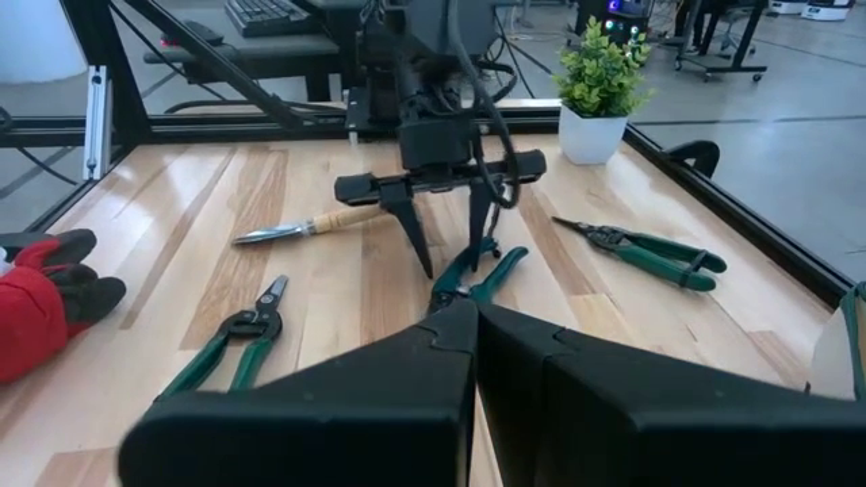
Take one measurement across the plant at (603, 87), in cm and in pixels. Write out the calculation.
Real span ~ 9.4 cm
Opposite edges: (603, 35), (603, 117)
Span in the image = 117 - 35 = 82 px
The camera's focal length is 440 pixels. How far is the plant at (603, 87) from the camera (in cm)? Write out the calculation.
Depth = focal length * real span / span in the image = 440 * 9.4 / 82 = 50.4 cm
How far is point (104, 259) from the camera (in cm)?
40.8
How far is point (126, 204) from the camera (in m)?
0.489
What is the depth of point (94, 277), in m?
0.341
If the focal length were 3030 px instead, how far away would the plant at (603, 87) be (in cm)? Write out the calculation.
Depth = focal length * real span / span in the image = 3030 * 9.4 / 82 = 347.3 cm
